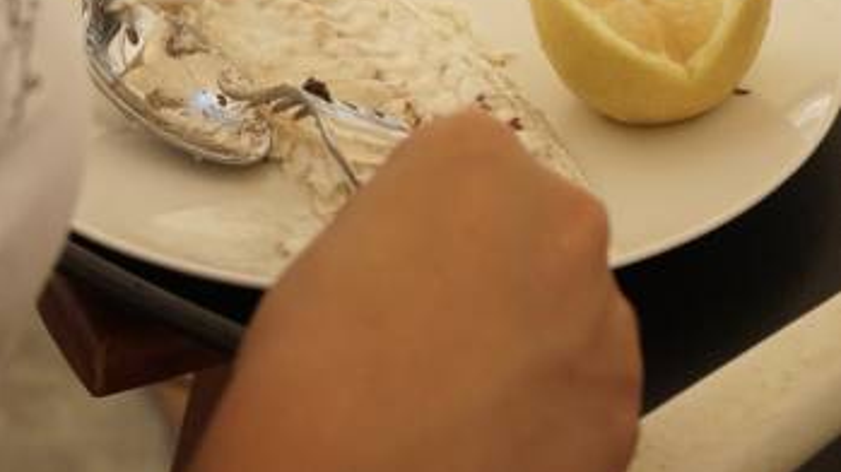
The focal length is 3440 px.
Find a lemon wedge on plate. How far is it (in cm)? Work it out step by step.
Position in the image: (651, 27)
Opposite edges: (536, 25), (765, 30)
Size in pixels = √((765 − 536)² + (30 − 25)²) = 229 px
Actual size ≈ 7.3 cm
Distance = focal length × actual size ÷ size in pixels = 3440 × 7.3 ÷ 229 = 109.7 cm
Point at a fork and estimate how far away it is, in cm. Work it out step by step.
Position in the image: (324, 116)
Opposite edges: (225, 83), (403, 138)
Size in pixels = √((403 − 225)² + (138 − 83)²) = 186 px
Actual size ≈ 5.9 cm
Distance = focal length × actual size ÷ size in pixels = 3440 × 5.9 ÷ 186 = 109.1 cm
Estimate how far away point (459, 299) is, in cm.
93.3
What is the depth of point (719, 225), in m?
1.048
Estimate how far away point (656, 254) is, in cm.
104.2
